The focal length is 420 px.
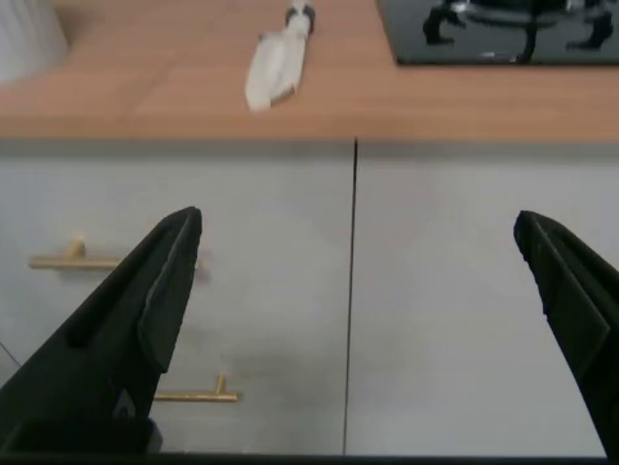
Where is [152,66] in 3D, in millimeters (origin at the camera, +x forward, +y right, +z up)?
(345, -127, 135)

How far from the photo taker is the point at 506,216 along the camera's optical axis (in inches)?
14.56

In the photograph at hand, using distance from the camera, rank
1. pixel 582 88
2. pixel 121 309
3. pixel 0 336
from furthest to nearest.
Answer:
pixel 0 336
pixel 582 88
pixel 121 309

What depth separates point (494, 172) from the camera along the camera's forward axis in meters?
0.34

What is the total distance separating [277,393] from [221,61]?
45.7cm

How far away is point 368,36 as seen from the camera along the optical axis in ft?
1.21

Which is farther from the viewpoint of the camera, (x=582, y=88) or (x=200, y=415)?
(x=200, y=415)

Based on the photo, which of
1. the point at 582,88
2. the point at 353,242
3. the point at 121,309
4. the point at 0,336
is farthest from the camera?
the point at 0,336

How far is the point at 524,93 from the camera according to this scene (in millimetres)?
299

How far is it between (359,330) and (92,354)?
45.2 centimetres

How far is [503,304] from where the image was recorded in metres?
0.47

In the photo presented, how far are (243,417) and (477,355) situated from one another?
355mm

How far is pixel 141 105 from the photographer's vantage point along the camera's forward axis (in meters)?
0.30

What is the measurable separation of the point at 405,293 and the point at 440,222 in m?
0.11

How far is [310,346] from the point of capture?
1.749ft

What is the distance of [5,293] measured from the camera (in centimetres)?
46.3

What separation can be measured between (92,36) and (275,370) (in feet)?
1.43

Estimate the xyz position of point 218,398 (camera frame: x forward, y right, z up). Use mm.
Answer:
(563, -120, -220)

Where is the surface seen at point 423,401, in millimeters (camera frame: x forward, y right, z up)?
(630, 174, -256)

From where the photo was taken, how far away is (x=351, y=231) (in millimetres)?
390

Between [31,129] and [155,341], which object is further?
[31,129]

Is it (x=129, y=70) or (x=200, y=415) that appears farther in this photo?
(x=200, y=415)

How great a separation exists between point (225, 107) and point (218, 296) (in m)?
0.23
